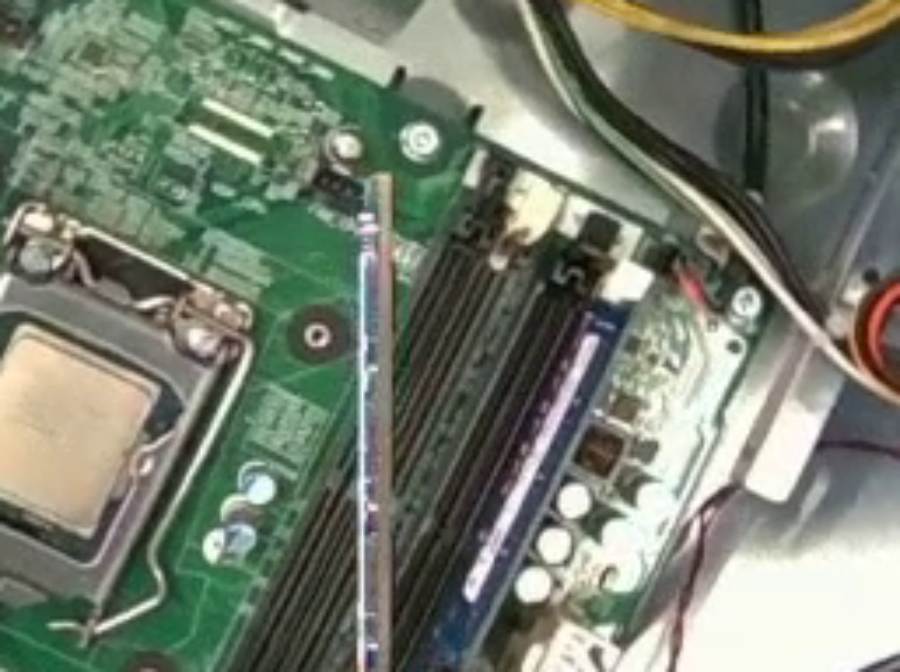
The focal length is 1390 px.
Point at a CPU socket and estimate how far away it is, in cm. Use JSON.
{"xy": [68, 435], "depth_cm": 26.4}
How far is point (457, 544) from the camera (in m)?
0.268
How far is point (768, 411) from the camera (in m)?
0.284
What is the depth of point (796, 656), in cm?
29.2
